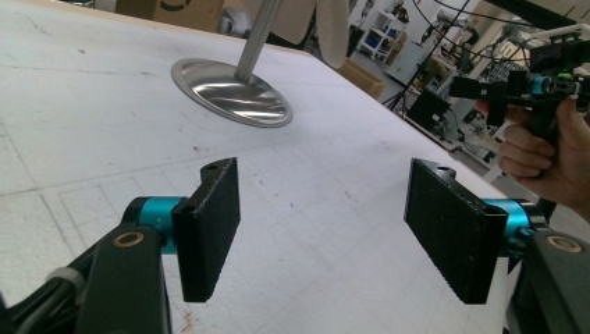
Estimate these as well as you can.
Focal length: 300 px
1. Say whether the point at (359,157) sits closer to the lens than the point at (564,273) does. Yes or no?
no
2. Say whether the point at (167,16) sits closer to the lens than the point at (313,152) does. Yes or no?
no
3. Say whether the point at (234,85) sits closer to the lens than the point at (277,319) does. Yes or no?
no
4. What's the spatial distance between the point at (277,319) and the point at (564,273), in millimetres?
135 millimeters
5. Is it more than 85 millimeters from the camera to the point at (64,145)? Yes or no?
yes
